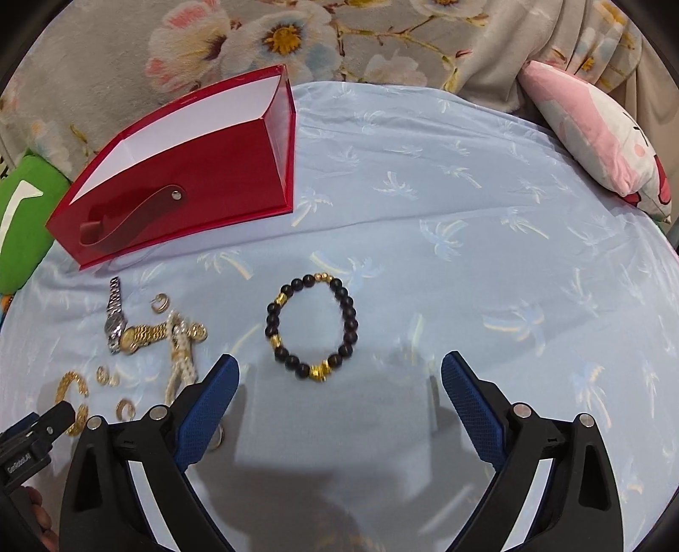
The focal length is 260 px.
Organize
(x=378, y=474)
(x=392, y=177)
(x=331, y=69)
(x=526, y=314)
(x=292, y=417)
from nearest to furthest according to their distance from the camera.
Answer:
(x=378, y=474)
(x=292, y=417)
(x=526, y=314)
(x=392, y=177)
(x=331, y=69)

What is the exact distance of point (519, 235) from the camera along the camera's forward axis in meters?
0.19

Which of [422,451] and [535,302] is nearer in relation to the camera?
[422,451]

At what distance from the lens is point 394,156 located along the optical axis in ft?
0.94

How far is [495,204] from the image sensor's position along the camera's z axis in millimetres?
221

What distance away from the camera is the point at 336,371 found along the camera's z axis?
136mm

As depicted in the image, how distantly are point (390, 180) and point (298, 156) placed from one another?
0.407 feet

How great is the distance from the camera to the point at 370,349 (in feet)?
0.47

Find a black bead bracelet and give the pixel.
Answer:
[312,327]

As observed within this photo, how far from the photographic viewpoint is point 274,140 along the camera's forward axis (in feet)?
0.60

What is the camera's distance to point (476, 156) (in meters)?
0.29

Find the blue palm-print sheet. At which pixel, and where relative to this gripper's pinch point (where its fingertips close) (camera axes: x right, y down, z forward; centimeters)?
[487,254], offset (11.2, -6.0, 5.2)

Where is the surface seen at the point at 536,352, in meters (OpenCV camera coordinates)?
(0.122, 0.042, 0.128)

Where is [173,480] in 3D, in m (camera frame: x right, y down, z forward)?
(-0.039, 0.046, 0.039)

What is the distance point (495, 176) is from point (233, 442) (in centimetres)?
35.3

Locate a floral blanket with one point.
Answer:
(339, 38)

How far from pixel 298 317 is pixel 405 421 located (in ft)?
0.29

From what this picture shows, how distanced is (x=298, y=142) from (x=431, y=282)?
27.2 centimetres

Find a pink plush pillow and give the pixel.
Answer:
[602,140]

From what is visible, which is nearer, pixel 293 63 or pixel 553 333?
pixel 553 333

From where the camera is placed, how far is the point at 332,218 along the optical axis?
21.7cm
